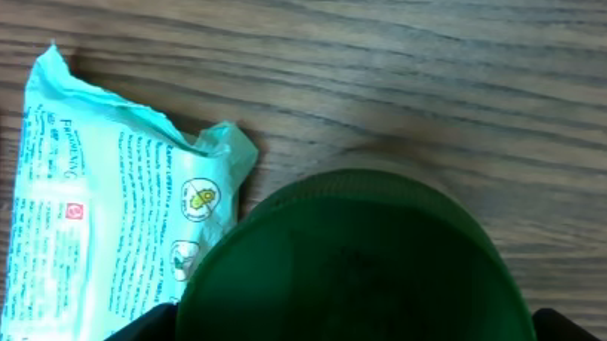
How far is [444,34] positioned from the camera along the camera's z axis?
153 mm

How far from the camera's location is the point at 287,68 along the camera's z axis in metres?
0.164

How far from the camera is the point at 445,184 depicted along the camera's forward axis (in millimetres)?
158

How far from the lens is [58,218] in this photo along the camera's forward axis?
0.518ft

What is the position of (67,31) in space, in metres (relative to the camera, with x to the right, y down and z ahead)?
(-0.081, -0.049, 0.176)

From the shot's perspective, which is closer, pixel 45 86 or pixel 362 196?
pixel 362 196

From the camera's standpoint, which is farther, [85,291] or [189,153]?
[85,291]

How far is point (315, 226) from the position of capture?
0.073 meters

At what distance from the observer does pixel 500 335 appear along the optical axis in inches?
2.74

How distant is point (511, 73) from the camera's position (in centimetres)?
15.0

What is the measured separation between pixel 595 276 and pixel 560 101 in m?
0.061

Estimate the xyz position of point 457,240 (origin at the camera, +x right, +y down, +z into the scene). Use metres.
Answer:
(0.023, 0.010, 0.070)

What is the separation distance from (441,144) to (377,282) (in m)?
0.095

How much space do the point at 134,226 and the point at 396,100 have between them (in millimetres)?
92

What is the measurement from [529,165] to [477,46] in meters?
0.043

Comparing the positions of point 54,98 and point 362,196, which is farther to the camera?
point 54,98

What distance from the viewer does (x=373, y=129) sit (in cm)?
16.1
